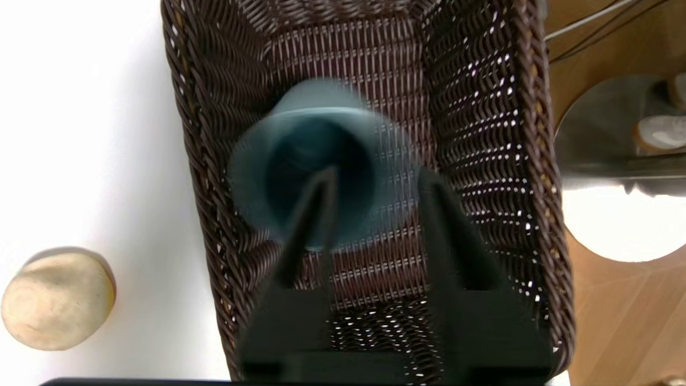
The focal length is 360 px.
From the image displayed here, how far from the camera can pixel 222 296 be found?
0.636ft

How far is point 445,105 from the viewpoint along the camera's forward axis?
11.43 inches

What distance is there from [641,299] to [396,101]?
3.204 ft

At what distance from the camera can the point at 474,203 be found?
273 millimetres

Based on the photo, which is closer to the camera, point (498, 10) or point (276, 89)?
point (498, 10)

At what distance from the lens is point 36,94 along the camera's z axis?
0.894 feet

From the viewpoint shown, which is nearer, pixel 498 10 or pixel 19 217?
pixel 498 10

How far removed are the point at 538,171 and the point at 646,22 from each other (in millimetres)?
964

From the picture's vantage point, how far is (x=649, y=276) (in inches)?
35.09

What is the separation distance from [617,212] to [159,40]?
0.99 metres

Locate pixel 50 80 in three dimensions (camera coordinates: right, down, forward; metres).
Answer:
(-0.224, -0.086, 0.274)

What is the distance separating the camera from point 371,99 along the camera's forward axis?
11.74 inches

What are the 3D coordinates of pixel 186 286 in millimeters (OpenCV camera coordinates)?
(-126, 76, 288)

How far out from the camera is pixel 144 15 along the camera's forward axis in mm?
283

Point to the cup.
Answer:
(296, 152)

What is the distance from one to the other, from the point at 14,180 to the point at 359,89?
0.27 metres

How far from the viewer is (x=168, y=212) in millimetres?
286

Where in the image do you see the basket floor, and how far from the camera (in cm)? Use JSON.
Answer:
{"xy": [396, 89], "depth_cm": 30.2}
